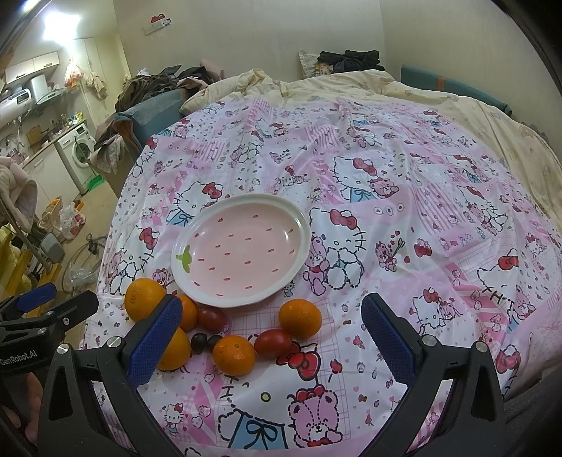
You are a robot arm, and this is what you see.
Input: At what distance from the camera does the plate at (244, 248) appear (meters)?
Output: 0.314
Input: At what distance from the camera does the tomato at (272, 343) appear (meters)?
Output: 0.192
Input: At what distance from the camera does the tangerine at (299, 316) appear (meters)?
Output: 0.197
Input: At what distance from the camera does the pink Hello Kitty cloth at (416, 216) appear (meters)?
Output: 0.285
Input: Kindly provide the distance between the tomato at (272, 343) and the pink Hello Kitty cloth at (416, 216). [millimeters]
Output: 278
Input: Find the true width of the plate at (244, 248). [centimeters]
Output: 19.5
